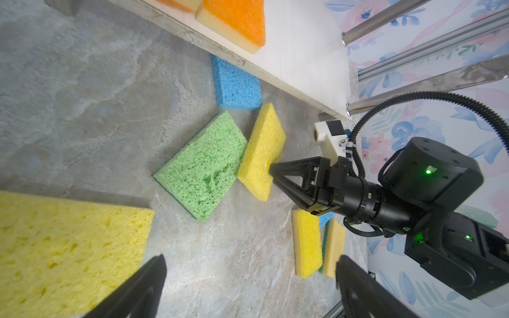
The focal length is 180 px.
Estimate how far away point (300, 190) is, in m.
0.25
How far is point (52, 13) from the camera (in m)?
0.15
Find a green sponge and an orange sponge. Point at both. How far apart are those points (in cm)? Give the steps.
Green sponge: pixel (198, 175), depth ≈ 20.0 cm
Orange sponge: pixel (236, 18), depth ≈ 16.7 cm
Offset in the image plane ≈ 14.6 cm
Depth offset = 20.0 − 16.7 = 3.3 cm
Total distance = √(offset in the image plane² + depth offset²) = √(14.6² + 3.3²) = 15.0 cm
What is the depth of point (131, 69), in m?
0.18
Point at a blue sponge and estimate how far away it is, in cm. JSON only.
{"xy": [237, 86], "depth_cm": 25.2}
